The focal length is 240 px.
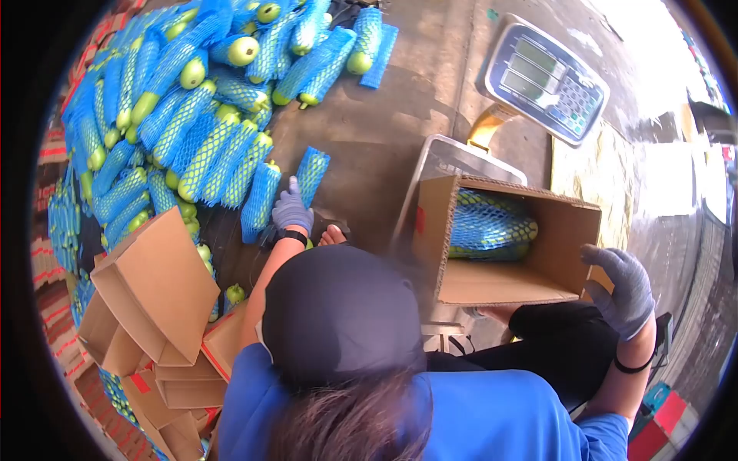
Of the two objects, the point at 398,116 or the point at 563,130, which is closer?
the point at 563,130

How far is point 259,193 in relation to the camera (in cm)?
52.7

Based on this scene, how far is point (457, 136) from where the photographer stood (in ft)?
1.98

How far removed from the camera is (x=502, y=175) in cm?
53.8

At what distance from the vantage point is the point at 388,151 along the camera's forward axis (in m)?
0.59

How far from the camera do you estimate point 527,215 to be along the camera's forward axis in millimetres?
477

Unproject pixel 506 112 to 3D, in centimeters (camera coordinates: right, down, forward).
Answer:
(25.8, -27.2, 42.4)

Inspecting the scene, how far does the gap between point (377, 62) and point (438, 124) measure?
0.26 m

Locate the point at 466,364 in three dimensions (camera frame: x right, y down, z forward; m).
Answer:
(0.149, 0.252, 0.392)

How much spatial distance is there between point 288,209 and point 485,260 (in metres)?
0.46

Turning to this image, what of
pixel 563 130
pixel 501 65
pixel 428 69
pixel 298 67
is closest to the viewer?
pixel 501 65

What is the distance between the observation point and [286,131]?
22.37 inches

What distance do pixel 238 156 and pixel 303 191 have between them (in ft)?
0.67

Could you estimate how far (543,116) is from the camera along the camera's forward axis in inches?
11.97

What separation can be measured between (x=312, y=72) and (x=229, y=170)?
12.98 inches

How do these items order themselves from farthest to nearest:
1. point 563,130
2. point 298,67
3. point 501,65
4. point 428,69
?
1. point 428,69
2. point 298,67
3. point 563,130
4. point 501,65

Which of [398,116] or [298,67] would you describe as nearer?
[298,67]

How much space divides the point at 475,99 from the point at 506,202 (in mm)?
340

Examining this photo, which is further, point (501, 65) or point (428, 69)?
point (428, 69)

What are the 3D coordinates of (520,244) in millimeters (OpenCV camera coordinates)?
(286, 21, 463)

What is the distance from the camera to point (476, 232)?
0.41 meters

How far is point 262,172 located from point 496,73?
55.2cm

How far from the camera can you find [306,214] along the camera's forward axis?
530 mm
